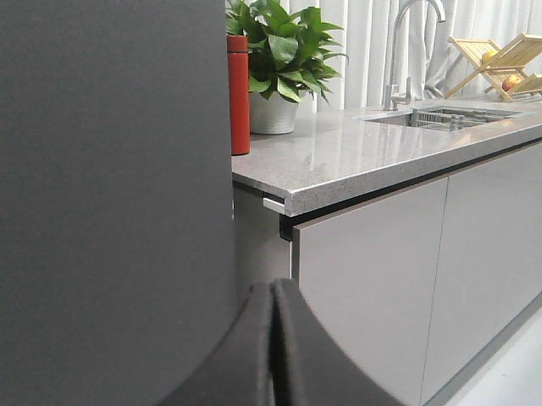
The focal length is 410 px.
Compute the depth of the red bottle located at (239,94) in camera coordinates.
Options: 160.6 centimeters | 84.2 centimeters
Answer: 84.2 centimeters
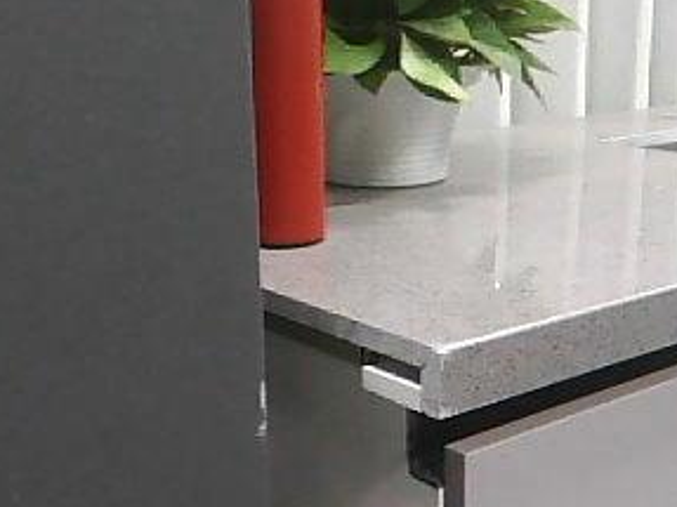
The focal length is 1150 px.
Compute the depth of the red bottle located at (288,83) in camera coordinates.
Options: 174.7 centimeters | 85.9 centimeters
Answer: 85.9 centimeters
